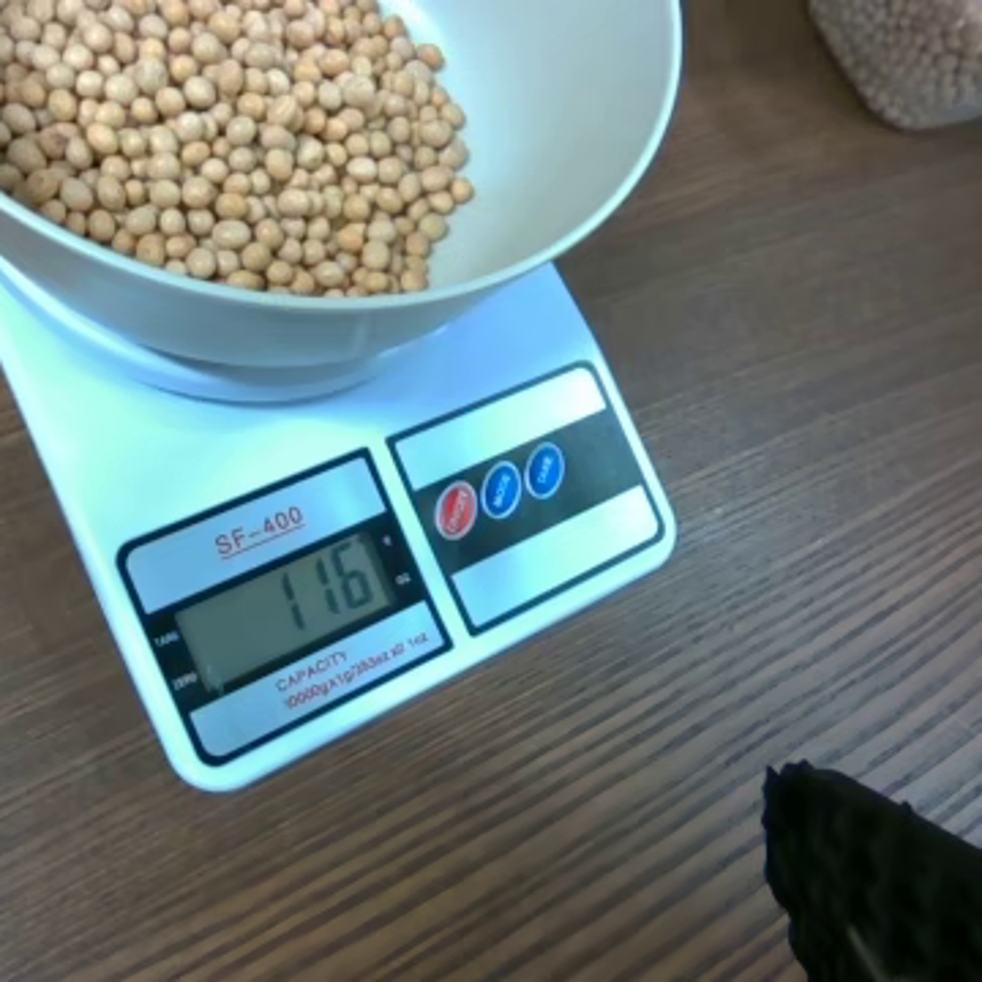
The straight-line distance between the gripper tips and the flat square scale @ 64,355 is 6 inches.
